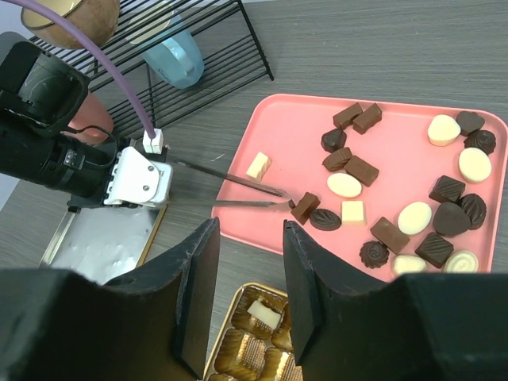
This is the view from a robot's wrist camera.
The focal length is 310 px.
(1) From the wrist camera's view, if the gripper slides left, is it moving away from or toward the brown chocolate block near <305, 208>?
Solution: away from
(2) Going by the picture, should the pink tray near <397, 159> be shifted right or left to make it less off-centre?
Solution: left
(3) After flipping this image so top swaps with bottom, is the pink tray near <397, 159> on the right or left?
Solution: right
